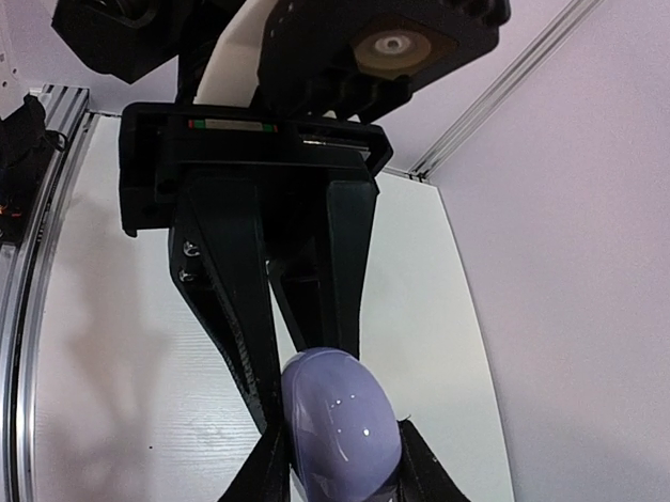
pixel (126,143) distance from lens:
0.098 m
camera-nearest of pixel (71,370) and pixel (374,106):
pixel (374,106)
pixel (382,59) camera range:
0.067 m
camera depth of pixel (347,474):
0.071 m
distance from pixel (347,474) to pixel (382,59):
0.090 m
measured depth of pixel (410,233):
0.681 m
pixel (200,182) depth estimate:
0.095 m
